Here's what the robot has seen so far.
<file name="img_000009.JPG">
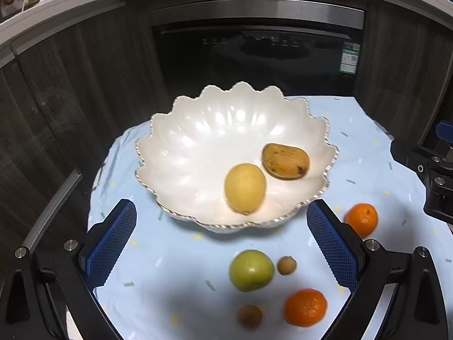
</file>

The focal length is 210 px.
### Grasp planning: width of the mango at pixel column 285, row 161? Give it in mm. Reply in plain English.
49 millimetres or so.

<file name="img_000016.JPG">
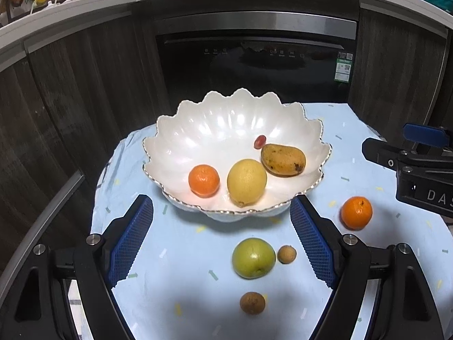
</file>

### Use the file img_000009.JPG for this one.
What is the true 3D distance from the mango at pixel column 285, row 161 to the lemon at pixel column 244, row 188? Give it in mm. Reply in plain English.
My estimate is 77 millimetres.

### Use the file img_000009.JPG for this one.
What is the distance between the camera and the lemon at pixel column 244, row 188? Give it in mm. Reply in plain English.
Approximately 241 millimetres.

